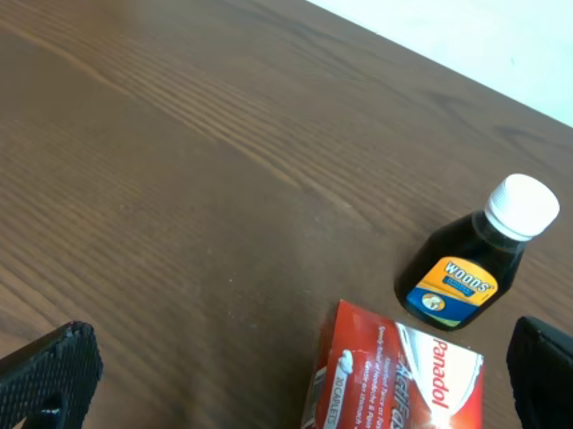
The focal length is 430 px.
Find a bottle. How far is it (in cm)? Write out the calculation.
Location: (457, 276)
Edge pixels: (454, 222), (509, 285)
Apparent size = sqrt((509 - 454)^2 + (285 - 222)^2) = 84 px
Real size ≈ 4.6 cm
Distance from the camera = focal length * real size / apparent size = 430 * 4.6 / 84 = 23.5 cm
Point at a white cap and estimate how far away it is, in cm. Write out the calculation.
Location: (523, 208)
Edge pixels: (499, 185), (543, 229)
Apparent size = sqrt((543 - 499)^2 + (229 - 185)^2) = 62 px
Real size ≈ 3.1 cm
Distance from the camera = focal length * real size / apparent size = 430 * 3.1 / 62 = 21.5 cm
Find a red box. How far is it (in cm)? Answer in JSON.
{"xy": [399, 380], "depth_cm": 21.3}
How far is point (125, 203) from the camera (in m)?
0.29
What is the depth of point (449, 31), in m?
0.56
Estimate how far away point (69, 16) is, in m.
0.42
